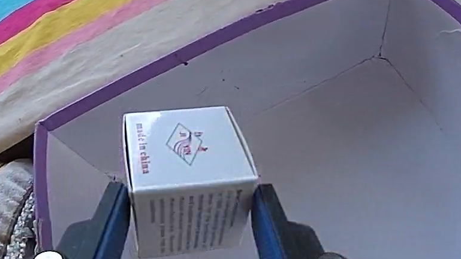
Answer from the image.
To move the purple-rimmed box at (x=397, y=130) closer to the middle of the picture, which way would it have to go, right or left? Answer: Left
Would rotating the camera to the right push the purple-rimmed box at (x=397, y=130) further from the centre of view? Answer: No
